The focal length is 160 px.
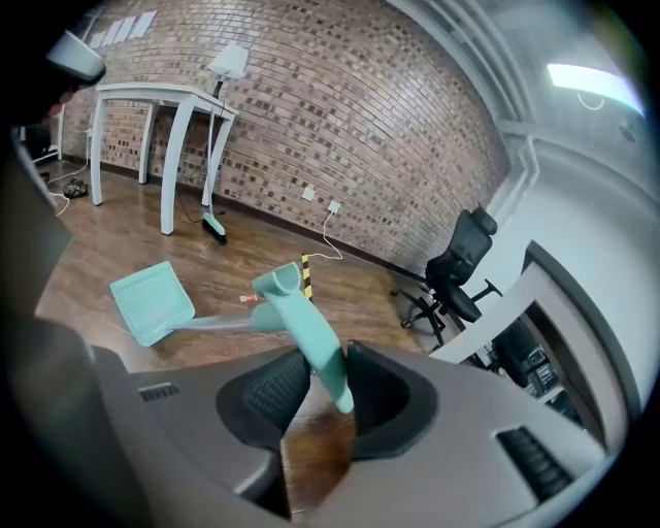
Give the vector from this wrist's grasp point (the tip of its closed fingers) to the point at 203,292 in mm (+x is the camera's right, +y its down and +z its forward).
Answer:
(-524, 70, 439)

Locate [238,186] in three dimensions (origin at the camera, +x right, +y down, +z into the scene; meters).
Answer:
(-0.713, -0.609, 1.048)

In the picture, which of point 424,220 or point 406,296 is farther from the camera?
point 424,220

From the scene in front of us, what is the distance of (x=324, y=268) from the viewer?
3.839 ft

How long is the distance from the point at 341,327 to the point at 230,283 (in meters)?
0.608

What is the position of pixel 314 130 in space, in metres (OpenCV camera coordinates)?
(-0.109, -0.961, 0.916)

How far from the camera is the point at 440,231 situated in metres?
1.686

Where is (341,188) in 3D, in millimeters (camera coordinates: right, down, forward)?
(107, -629, 1219)

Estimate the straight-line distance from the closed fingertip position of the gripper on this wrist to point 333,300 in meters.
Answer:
0.853

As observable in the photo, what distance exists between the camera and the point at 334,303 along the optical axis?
0.923 m

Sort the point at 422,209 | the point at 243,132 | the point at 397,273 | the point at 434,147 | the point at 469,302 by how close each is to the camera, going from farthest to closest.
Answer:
the point at 397,273 > the point at 422,209 > the point at 434,147 > the point at 469,302 > the point at 243,132

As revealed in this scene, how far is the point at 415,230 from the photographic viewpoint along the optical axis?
1.610 meters

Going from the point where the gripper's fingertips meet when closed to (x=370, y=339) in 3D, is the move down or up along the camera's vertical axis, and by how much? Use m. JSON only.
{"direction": "down", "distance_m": 0.385}

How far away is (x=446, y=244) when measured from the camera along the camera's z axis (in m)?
1.842

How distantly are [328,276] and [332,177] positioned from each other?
790 millimetres

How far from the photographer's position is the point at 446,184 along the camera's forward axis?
130.4 cm

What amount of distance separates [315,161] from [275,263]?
821 millimetres

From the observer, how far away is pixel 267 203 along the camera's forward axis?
1.186 meters

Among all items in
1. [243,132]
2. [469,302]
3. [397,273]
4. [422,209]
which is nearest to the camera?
[243,132]

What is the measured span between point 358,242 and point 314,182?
0.749 m

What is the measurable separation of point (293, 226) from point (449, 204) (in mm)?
1744

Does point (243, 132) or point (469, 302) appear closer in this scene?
point (243, 132)

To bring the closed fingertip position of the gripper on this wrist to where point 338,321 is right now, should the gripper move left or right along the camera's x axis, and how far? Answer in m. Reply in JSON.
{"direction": "right", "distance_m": 0.061}

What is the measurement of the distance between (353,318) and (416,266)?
1547 mm

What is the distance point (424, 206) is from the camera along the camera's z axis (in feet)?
4.735

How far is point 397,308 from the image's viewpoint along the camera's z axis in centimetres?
123.4

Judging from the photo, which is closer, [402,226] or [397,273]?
[402,226]
